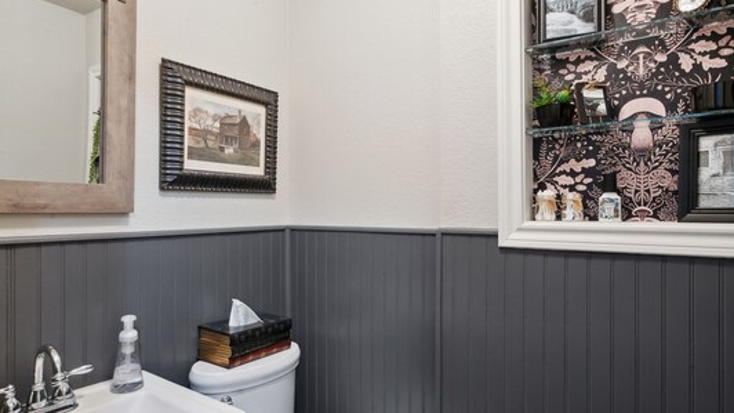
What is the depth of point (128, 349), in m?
1.200
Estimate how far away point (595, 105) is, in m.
1.217
